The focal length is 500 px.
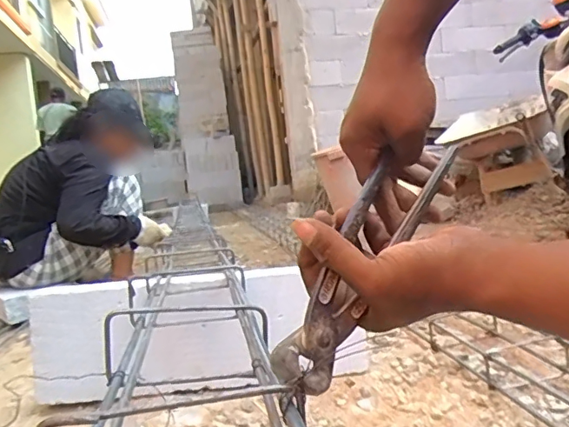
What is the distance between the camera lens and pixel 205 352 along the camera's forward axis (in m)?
0.923

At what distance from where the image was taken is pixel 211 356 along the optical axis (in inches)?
36.61

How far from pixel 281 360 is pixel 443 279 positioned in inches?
4.05

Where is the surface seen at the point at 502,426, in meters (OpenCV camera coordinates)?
(0.316, 0.309, 0.748)

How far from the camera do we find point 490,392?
2.788ft

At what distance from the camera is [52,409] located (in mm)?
943

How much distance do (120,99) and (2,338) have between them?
3.184 ft

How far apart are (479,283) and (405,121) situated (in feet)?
0.463

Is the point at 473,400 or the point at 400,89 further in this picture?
the point at 473,400

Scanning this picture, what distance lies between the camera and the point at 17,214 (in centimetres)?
173.3

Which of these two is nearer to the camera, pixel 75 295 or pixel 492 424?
pixel 492 424

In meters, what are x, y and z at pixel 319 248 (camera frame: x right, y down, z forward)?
(0.021, 0.022, 0.315)

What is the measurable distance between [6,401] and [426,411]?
80.3 cm

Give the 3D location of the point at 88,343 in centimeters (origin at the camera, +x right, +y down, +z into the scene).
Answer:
(-35.6, 23.5, 90.1)

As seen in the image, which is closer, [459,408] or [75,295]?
[459,408]

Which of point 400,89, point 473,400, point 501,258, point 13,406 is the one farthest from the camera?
point 13,406

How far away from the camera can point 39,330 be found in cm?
90.3

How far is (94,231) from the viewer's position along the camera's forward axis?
1.606 metres

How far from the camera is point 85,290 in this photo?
0.920 meters

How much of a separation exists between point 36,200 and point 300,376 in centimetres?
172.5

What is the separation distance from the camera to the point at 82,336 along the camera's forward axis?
35.58 inches

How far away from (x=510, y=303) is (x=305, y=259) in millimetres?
126

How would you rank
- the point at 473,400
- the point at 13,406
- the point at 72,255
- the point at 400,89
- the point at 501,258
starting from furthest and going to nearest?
the point at 72,255
the point at 13,406
the point at 473,400
the point at 400,89
the point at 501,258
